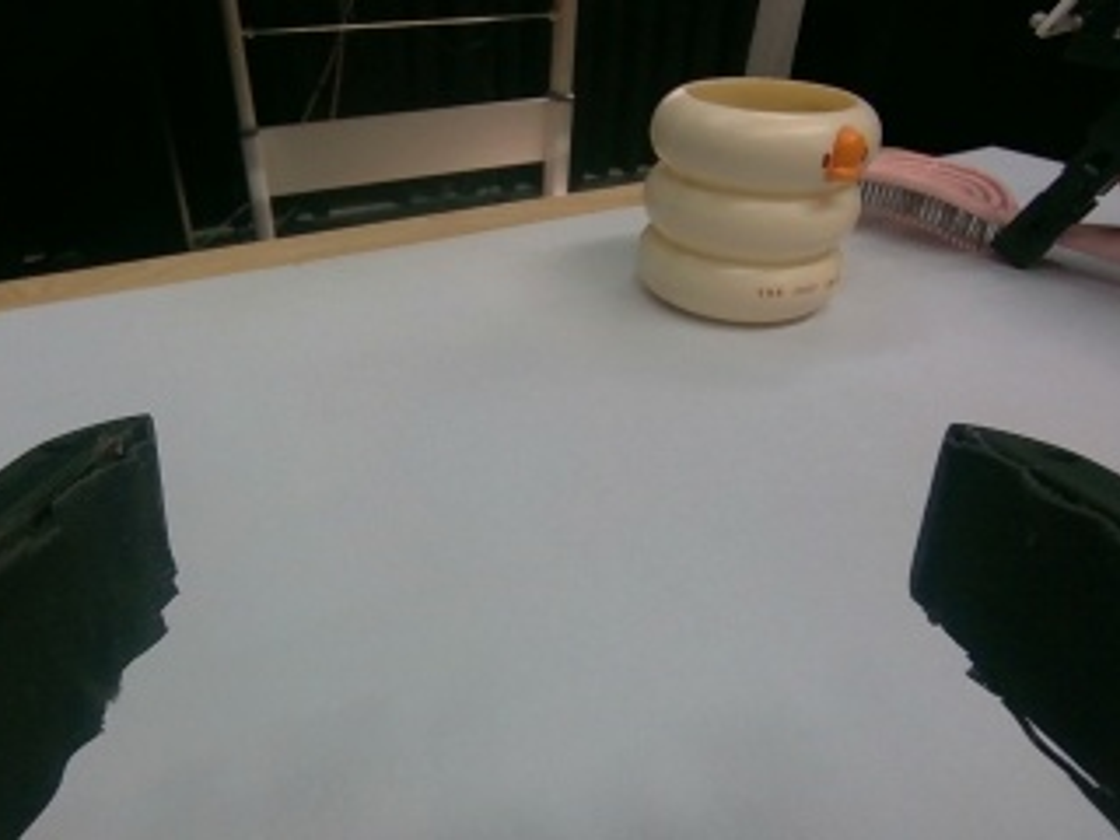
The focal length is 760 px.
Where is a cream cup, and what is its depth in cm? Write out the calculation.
Pixel: (750, 204)
Edge pixels: (647, 191), (860, 210)
Apparent size = √((860 - 647)² + (210 - 191)²) = 214 px
Real size ≈ 9.7 cm
Distance = focal length × real size / apparent size = 760 × 9.7 / 214 = 34.4 cm
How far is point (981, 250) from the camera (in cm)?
44.8
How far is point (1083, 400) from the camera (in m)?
0.320
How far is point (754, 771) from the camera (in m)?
0.184
